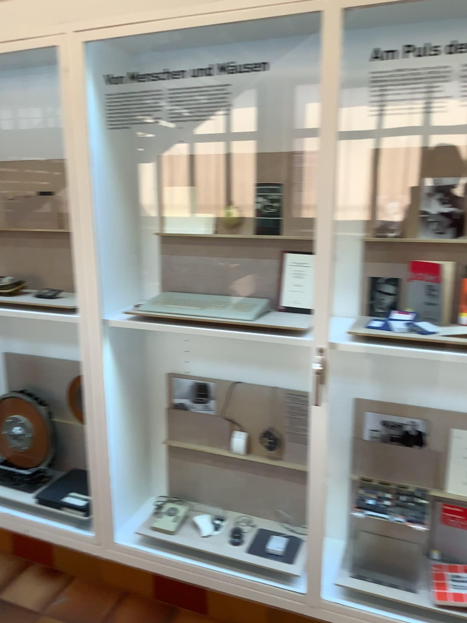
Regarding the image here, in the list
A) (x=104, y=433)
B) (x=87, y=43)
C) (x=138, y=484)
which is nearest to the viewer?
(x=87, y=43)

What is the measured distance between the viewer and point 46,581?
2207 millimetres

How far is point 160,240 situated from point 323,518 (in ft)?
4.19

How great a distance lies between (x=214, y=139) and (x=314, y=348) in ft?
3.05

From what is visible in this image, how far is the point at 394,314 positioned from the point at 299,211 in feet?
1.69

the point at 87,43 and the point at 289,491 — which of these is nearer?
the point at 87,43

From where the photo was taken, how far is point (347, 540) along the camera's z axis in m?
2.16

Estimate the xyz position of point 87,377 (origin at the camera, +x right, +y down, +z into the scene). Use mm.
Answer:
(-571, 286, 2033)

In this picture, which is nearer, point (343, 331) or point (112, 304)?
point (343, 331)

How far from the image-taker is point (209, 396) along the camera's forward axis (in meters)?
2.28

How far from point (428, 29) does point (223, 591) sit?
7.04 feet

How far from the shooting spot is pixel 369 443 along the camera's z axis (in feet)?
6.73

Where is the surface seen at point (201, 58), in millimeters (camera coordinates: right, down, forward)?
(-118, -949, 1990)

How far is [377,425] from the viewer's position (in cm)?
203

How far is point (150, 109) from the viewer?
6.90ft

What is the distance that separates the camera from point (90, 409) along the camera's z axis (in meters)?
2.06

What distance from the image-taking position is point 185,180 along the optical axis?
83.1 inches

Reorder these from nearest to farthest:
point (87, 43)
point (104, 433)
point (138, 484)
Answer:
1. point (87, 43)
2. point (104, 433)
3. point (138, 484)

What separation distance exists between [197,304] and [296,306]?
38 centimetres

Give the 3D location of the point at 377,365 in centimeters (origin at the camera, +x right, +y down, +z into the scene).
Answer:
(56, 23, 199)

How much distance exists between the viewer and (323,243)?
183cm

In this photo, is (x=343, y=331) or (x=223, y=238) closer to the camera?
(x=343, y=331)

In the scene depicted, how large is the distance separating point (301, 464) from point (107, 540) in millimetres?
886
